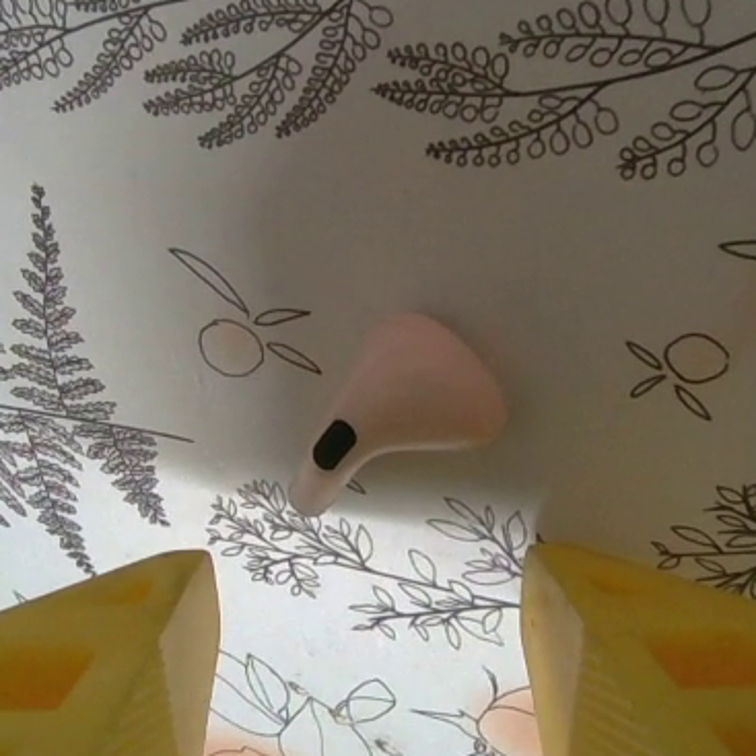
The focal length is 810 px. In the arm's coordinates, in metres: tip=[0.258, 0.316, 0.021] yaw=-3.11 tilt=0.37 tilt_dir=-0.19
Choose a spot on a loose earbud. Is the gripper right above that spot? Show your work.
Loose earbud: pixel (386, 408)
Spot straight below the gripper: (392, 539)
Error right in the image ≈ 0.004 m
Error up in the image ≈ 0.025 m
Image right, in the arm's axes = (cos(yaw), sin(yaw)) = (cos(-3.11), sin(-3.11)) = (-1.000, -0.032)
Image up, in the arm's axes = (-sin(yaw), cos(yaw)) = (0.032, -1.000)
Move = error right · image right + error up · image up = 0.004 · (-1.000, -0.032) + 0.025 · (0.032, -1.000) = (-0.003, -0.025) m
Goal = tip + move = (0.258, 0.316) + (-0.003, -0.025) = (0.255, 0.291) m
Distance to move = √((-0.003)² + (-0.025)²) = 0.025 m
Lined up (within 0.02 m)? 0.025 ≥ 0.02, so no
